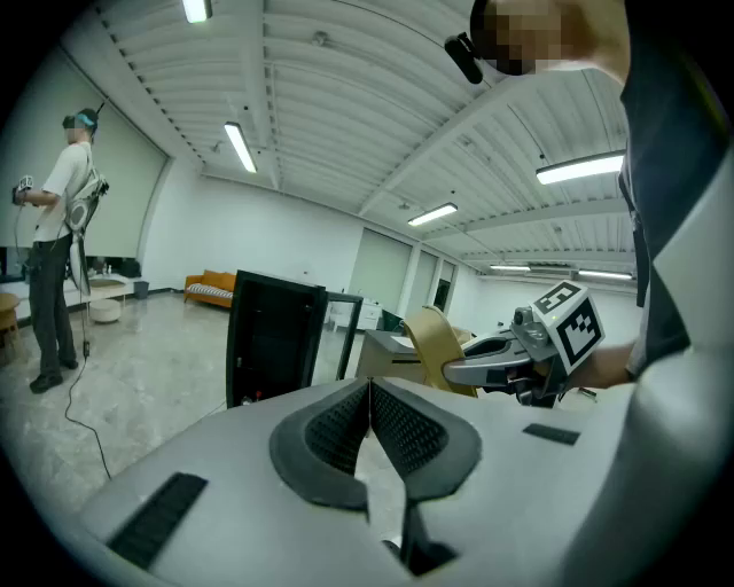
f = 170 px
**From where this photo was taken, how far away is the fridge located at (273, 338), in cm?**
Roughly 88.1cm from the viewpoint.

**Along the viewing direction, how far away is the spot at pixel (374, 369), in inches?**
48.7in.

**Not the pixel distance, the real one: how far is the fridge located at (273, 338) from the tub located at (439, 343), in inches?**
Just about 36.9in.

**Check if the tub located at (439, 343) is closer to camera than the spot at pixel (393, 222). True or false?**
true

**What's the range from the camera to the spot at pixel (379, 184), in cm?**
I'd say 273.5cm.

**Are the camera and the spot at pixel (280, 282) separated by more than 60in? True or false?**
false

